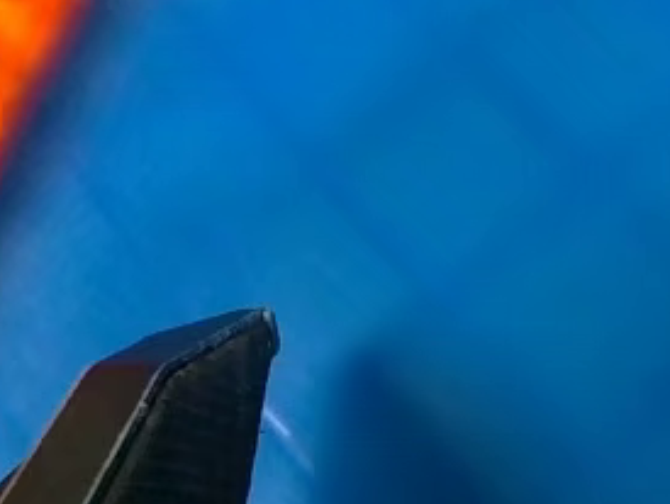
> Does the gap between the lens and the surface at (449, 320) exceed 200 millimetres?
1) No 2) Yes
1
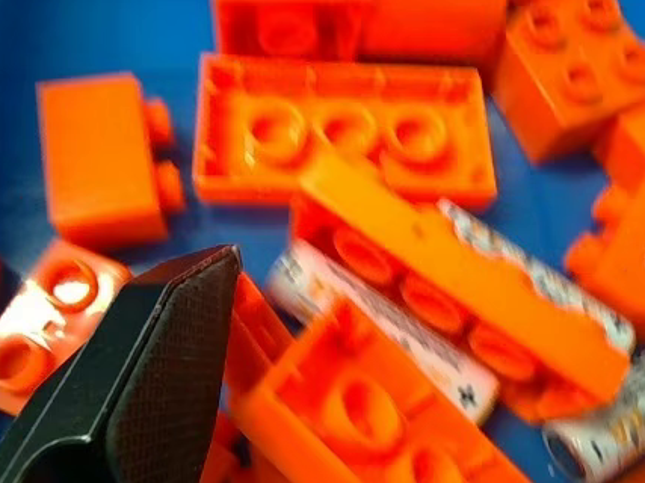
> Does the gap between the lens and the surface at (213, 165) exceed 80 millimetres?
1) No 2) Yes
2
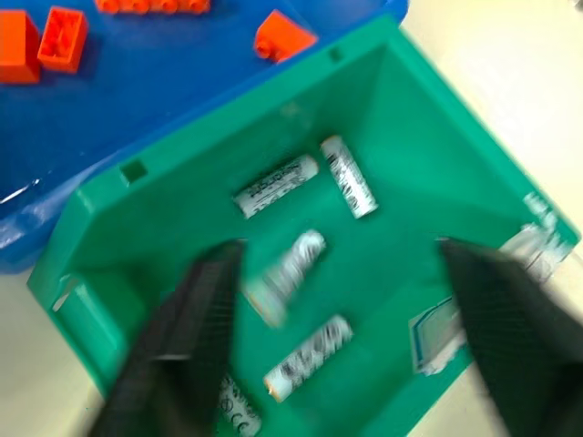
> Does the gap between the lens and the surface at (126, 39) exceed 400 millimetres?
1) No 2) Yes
1
